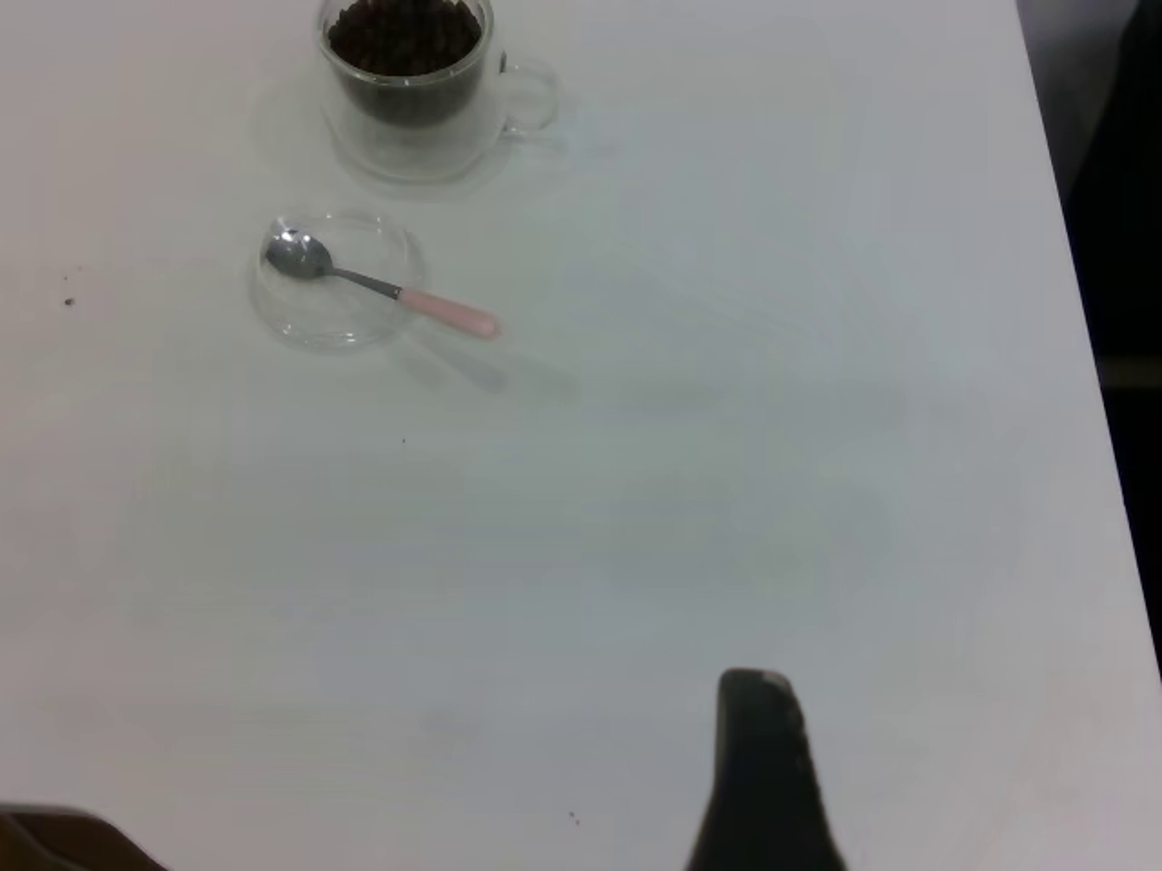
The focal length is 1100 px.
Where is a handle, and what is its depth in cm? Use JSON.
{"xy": [474, 322], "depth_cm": 53.2}
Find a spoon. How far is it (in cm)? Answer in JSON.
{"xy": [296, 253], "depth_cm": 54.9}
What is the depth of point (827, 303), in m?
0.55
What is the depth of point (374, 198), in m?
0.57
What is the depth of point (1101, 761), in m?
0.45
